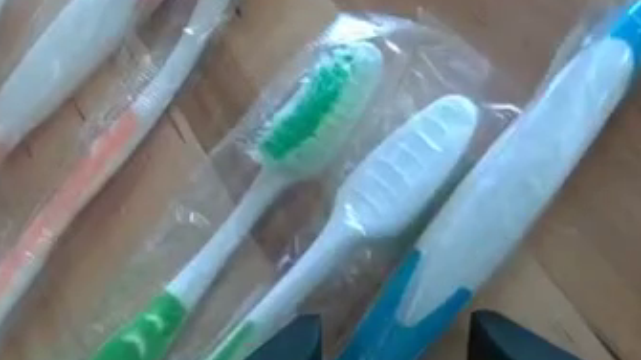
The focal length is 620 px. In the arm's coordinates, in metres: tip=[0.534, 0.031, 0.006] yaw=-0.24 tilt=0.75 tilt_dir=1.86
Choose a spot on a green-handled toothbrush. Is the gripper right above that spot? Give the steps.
Green-handled toothbrush: pixel (307, 131)
Where the gripper would land: (406, 332)
Offset right in the picture ≈ -0.014 m
Offset up in the picture ≈ 0.036 m
Picture right, in the arm's axes = (cos(yaw), sin(yaw)) = (cos(-0.24), sin(-0.24)) = (0.971, -0.238)
Picture up, in the arm's axes = (-sin(yaw), cos(yaw)) = (0.238, 0.971)
Move = offset right × picture right + offset up × picture up = -0.014 × (0.971, -0.238) + 0.036 × (0.238, 0.971) = (-0.005, 0.038) m
New position = tip + move = (0.534, 0.031) + (-0.005, 0.038) = (0.529, 0.069) m
Length of the move = √((-0.005)² + 0.038²) = 0.038 m
Lined up (within 0.02 m)? 0.038 ≥ 0.02, so no
